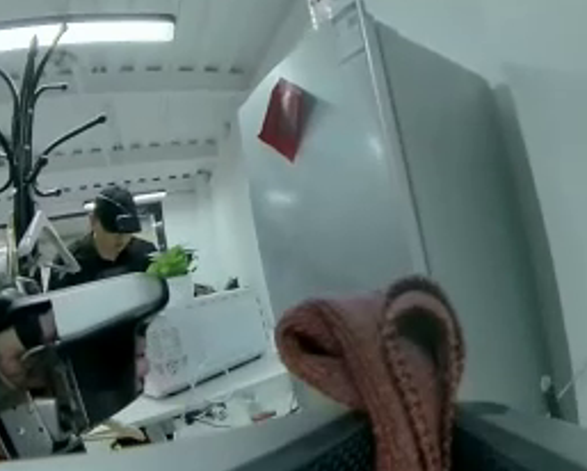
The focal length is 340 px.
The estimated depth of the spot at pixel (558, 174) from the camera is 50.4 centimetres.
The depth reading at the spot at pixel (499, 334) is 62.0 centimetres.
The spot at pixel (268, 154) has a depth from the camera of 81.6 centimetres.
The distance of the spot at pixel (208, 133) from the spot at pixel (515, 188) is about 386.1 centimetres.
